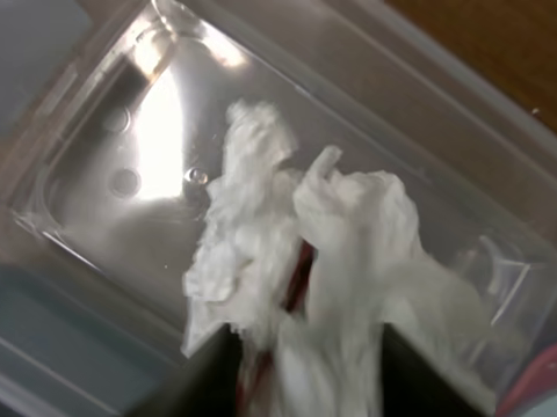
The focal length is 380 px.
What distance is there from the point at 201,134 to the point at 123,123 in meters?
0.048

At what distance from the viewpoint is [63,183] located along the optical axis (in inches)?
9.33

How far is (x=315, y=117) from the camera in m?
0.236

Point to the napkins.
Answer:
[333, 232]

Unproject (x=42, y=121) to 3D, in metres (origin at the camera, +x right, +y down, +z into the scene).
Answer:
(-0.140, -0.052, 0.236)

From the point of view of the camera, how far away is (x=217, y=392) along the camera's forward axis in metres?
0.073

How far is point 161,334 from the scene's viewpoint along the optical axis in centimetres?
23.2

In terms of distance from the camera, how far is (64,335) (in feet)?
0.769

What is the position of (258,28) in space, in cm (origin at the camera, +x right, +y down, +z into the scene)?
(-1.2, -11.2, 23.5)

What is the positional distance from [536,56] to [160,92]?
0.251 metres

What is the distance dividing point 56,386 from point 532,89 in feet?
1.175

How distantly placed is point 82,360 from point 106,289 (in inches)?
1.80

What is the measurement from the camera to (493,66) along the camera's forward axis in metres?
0.242

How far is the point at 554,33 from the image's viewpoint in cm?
24.2

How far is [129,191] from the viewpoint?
9.32 inches
